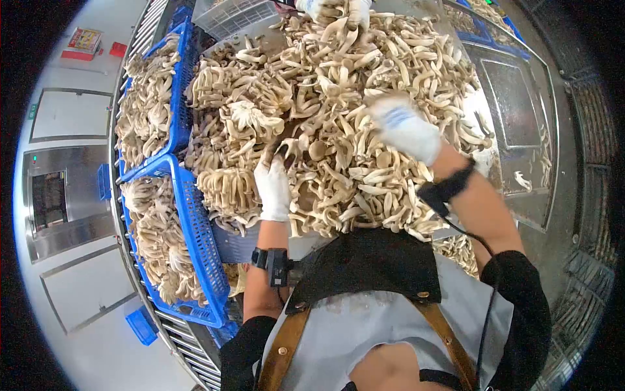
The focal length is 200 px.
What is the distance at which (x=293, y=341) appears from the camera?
0.190 metres

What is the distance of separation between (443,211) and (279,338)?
1.022 ft

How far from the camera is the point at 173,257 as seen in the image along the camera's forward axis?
50.3cm

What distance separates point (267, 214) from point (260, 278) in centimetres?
11.9

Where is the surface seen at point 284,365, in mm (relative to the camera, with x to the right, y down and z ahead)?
(-38, 181, 164)

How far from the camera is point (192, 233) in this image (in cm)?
48.9

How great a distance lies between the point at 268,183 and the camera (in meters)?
0.354

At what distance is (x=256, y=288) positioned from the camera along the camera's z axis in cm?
33.0

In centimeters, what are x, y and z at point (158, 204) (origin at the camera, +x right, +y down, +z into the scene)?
(-55.1, 0.9, 52.6)

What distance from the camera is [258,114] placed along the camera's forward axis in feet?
1.360

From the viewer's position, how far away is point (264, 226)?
14.35 inches

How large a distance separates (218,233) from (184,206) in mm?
187

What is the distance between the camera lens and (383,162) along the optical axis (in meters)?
0.433

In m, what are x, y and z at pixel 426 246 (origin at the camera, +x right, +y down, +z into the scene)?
(0.304, 0.127, 0.499)

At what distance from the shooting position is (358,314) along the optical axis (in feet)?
0.691
